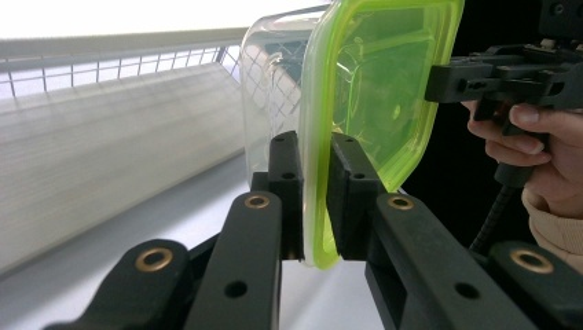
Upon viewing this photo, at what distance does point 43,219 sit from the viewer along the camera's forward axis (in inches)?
9.75

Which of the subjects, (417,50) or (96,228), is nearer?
(417,50)

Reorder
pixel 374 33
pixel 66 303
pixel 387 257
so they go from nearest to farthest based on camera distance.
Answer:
pixel 387 257 → pixel 374 33 → pixel 66 303

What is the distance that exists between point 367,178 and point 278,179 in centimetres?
2.5

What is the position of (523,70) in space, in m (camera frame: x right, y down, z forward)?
(0.148, -0.061, 0.189)

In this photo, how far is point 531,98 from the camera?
186mm

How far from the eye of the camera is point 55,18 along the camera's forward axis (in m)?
0.372

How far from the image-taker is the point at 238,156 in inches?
15.99

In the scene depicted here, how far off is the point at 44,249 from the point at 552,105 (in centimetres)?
38.5

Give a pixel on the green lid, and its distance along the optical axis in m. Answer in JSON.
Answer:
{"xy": [385, 88], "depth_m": 0.191}

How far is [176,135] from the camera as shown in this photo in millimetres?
360

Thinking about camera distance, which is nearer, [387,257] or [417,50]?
[387,257]

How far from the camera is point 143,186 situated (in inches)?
12.07

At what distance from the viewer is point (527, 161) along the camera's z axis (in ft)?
0.754

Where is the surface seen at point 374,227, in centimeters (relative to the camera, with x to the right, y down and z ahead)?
(2.1, 1.6, 7.7)

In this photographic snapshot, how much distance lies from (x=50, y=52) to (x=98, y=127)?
0.279 ft

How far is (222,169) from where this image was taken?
1.246 feet

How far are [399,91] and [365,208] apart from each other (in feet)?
0.452
